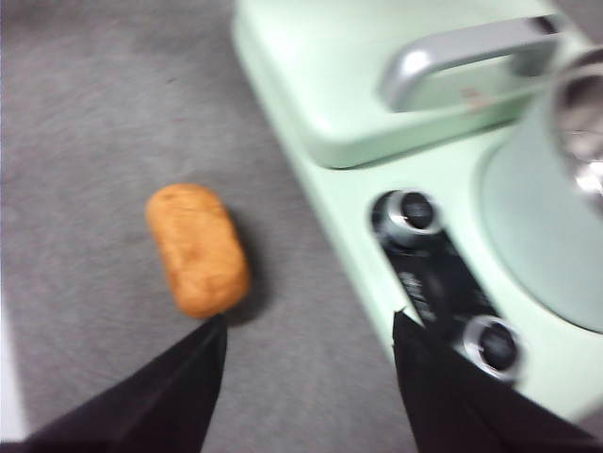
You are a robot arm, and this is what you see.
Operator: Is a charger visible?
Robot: No.
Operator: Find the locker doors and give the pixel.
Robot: Not found.
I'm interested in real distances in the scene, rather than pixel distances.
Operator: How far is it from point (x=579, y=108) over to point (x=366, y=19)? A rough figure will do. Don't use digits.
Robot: One hundred fifty-three millimetres.
